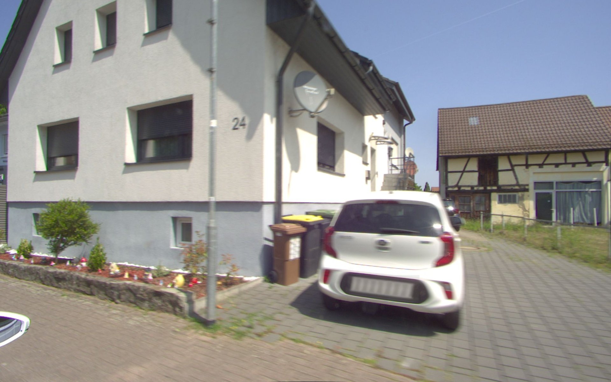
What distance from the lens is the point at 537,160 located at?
63.2ft

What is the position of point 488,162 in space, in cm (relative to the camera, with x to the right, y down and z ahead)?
(1182, -217, 2028)

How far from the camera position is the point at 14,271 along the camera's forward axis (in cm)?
598

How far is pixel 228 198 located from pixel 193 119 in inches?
73.3

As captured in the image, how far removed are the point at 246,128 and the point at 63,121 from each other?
598 cm

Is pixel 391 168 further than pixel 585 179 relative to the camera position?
No

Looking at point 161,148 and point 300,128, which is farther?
point 161,148

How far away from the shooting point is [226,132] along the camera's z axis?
18.5 ft

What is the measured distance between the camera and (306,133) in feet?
21.9

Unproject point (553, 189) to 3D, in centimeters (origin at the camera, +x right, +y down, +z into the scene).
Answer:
(1512, -45, 1911)

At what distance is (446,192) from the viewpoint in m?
21.1

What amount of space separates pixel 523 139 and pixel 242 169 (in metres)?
21.4

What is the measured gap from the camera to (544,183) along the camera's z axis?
2020 centimetres

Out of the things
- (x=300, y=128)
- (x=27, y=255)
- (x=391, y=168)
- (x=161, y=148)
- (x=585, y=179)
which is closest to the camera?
(x=300, y=128)

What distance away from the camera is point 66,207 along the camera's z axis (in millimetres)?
6513

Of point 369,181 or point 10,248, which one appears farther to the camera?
point 369,181

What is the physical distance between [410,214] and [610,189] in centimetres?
2177

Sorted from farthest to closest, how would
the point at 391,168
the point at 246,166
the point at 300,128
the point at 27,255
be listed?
1. the point at 391,168
2. the point at 27,255
3. the point at 300,128
4. the point at 246,166

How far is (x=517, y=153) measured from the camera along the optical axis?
62.7 ft

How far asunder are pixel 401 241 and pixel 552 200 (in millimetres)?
21228

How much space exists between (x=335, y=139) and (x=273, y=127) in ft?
12.6

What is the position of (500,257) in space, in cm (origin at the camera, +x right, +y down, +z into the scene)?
(474, 141, 761)

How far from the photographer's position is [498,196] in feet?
65.7
